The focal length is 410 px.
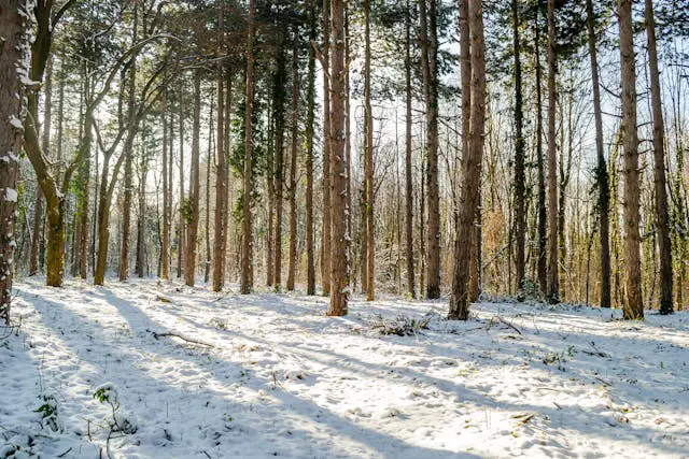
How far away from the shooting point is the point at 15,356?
4.98 metres

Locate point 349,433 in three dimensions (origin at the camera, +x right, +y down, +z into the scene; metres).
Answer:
(0.05, 1.93, 3.86)

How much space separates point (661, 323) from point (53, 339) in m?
12.3

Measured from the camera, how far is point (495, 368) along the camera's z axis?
5.33 metres

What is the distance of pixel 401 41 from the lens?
16359 mm

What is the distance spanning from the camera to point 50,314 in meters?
7.58

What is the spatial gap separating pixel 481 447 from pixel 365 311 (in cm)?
715

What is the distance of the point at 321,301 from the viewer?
1314 cm

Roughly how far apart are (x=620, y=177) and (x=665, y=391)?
21.7 m

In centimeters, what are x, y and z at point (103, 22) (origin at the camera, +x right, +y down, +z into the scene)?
(-968, -836, 1648)

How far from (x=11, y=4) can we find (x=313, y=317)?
7.44 metres

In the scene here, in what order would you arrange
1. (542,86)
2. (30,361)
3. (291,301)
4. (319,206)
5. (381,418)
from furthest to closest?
(319,206) > (542,86) > (291,301) > (30,361) > (381,418)

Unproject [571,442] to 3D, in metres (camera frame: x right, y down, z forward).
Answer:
(1.94, 1.83, 3.52)

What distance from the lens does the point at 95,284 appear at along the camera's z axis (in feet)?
48.0

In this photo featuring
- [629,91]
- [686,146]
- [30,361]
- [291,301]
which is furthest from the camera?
[686,146]

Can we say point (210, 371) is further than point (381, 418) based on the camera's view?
Yes

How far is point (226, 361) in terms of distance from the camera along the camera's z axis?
5855mm

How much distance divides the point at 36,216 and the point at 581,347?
24.5 meters

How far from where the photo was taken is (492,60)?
686 inches

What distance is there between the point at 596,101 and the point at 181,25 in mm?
15076

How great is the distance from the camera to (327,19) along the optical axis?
14.4 metres

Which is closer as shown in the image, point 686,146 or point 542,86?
point 542,86
